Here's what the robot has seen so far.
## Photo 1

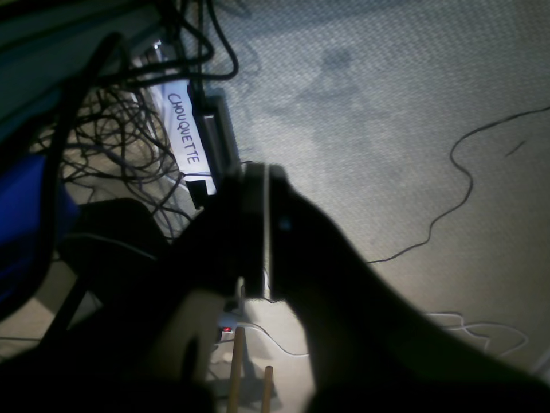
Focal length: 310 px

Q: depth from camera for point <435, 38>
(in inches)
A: About 20.6 inches.
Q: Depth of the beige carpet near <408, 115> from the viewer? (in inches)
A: About 23.4 inches.
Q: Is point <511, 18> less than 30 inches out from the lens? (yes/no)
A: Yes.
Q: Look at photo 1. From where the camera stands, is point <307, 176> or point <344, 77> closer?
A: Point <344, 77>.
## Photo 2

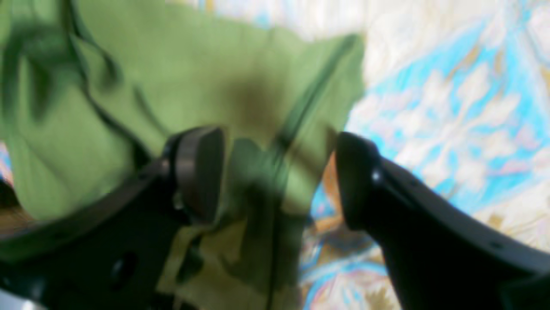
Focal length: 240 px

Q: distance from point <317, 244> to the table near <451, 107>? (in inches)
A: About 4.3 inches.
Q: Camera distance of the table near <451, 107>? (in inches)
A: About 4.9 inches.
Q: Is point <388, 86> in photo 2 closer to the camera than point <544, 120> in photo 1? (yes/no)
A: Yes.
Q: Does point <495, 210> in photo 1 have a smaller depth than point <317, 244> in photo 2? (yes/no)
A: No.
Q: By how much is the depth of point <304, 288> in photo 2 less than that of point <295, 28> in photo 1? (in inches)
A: 13.6 inches.
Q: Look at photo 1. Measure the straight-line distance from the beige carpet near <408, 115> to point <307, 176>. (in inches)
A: About 8.6 inches.
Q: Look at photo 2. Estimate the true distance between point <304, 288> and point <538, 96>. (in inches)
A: About 6.6 inches.
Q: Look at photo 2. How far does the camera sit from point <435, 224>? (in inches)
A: About 2.3 inches.
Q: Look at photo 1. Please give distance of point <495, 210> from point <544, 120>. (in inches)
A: About 8.4 inches.
